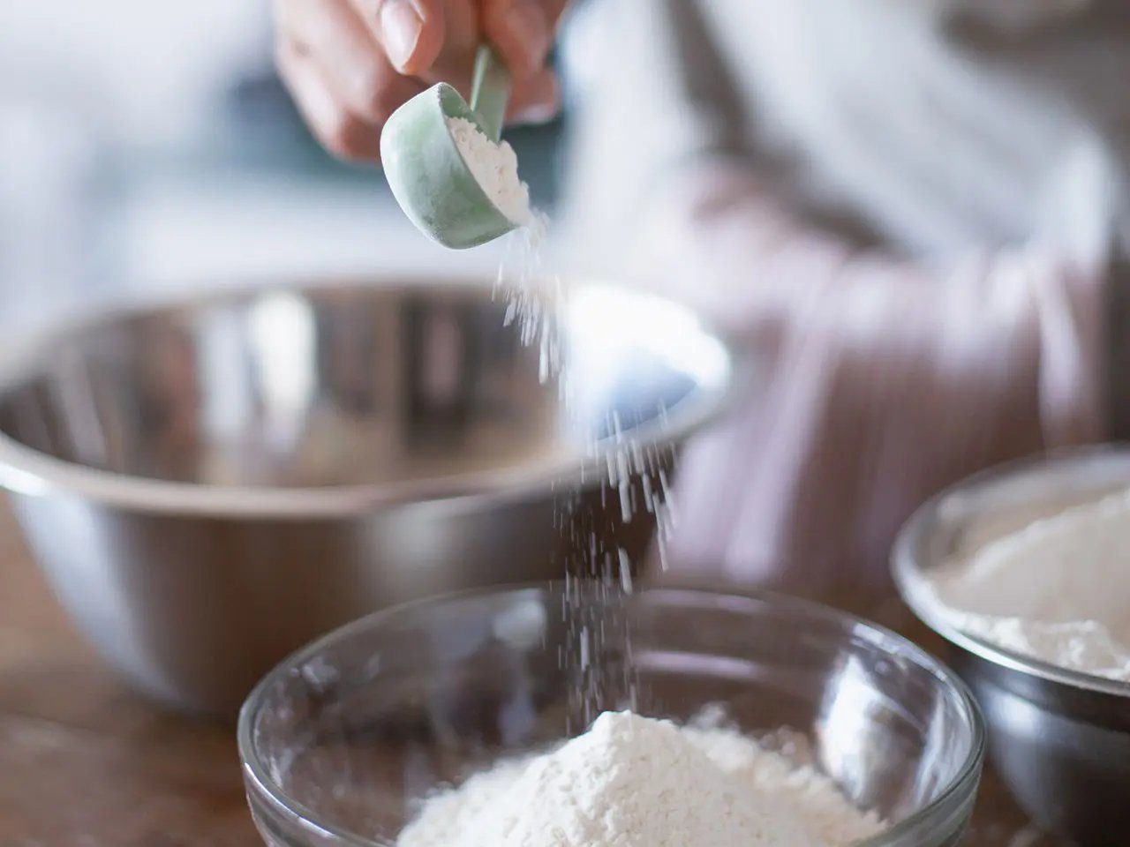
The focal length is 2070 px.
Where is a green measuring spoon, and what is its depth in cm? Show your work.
Pixel: (442, 161)
Endpoints: (438, 241), (480, 47)
Apparent size = √((480 - 438)² + (241 - 47)²) = 198 px
Physical size ≈ 5.0 cm
Distance from the camera = focal length × physical size / apparent size = 2070 × 5.0 / 198 = 52.3 cm
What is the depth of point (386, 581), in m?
0.59
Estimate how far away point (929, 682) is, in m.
0.53
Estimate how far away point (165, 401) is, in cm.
76.3
